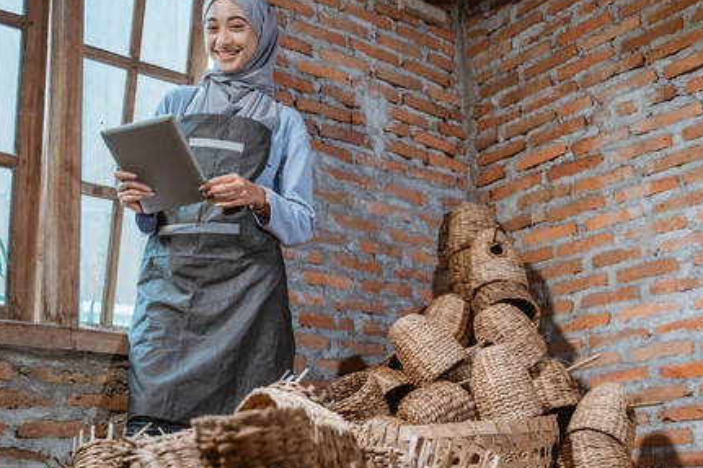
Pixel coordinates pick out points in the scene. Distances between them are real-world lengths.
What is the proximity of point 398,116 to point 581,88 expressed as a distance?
875mm

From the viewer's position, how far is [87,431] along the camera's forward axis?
3.16m

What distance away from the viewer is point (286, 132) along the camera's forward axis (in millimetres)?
3203

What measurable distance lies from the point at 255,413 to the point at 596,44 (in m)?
3.27

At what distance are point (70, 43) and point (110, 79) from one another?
0.76 ft

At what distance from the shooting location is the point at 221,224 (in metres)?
2.96

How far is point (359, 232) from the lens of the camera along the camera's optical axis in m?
4.18

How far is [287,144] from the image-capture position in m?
3.20

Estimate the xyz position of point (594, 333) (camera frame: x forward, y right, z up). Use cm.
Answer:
(400, 106, -43)

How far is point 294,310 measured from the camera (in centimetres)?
384

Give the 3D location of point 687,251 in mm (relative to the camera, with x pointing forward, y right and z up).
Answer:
(3743, 1367, -73)

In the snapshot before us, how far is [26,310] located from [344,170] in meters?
1.56

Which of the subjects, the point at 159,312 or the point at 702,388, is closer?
the point at 159,312

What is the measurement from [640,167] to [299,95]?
59.9 inches

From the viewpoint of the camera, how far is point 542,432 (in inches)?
122

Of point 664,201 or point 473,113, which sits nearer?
point 664,201

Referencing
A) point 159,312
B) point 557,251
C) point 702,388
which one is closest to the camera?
point 159,312

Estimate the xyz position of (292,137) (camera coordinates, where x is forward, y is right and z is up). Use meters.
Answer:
(3.20, -0.20, 0.33)

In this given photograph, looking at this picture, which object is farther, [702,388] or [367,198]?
[367,198]

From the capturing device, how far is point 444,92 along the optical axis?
478 cm

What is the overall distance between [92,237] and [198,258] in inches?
30.7

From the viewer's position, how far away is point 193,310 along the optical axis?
2918 mm

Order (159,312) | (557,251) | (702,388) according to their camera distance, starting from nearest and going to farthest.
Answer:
1. (159,312)
2. (702,388)
3. (557,251)
